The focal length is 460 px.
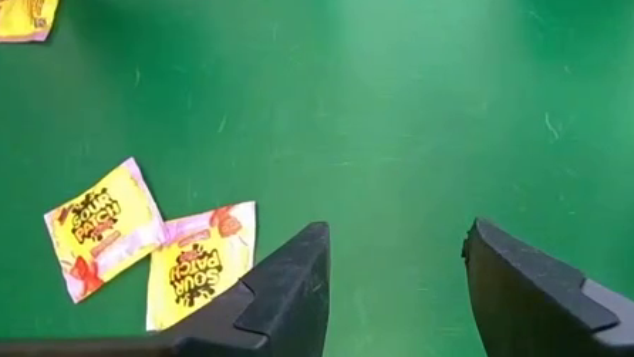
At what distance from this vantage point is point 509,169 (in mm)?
309

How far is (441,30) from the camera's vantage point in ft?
1.20

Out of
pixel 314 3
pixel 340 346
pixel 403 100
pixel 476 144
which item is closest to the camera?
pixel 340 346

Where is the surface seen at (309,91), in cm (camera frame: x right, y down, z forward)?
(-0.5, -7.0, 37.2)

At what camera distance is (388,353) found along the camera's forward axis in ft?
0.94

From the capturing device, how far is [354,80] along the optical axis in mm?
366

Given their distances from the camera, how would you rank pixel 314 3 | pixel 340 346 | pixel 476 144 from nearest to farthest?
pixel 340 346, pixel 476 144, pixel 314 3

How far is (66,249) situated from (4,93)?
18.8cm

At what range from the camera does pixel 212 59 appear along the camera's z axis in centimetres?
40.8

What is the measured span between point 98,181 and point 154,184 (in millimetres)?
50

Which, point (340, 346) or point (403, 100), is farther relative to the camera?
point (403, 100)

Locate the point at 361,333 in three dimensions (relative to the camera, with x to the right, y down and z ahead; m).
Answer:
(0.029, 0.098, 0.293)

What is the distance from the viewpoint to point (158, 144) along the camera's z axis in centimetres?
38.6

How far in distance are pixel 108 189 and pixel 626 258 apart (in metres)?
0.37

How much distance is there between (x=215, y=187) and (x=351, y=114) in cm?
11.7

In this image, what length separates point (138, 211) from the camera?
358 mm

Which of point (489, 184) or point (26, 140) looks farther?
point (26, 140)

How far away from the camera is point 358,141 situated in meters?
0.34

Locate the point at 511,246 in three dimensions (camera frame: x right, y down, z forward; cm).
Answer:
(3.7, 1.3, 8.5)

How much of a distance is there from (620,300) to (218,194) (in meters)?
0.32

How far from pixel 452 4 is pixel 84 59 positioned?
1.109 feet

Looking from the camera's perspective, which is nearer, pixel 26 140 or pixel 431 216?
pixel 431 216

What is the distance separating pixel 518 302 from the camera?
0.07 meters
